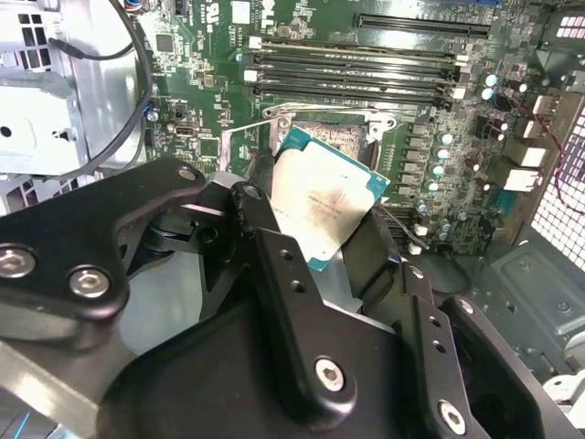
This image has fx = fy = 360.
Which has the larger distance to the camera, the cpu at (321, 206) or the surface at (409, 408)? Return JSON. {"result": "cpu at (321, 206)"}
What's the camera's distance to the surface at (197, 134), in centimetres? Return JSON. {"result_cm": 28.4}
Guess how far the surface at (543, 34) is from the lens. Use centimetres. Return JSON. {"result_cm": 25.3}
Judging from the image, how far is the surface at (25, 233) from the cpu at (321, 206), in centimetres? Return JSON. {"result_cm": 10.2}
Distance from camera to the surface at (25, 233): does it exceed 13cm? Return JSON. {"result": false}
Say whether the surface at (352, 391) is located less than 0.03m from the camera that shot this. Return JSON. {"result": false}
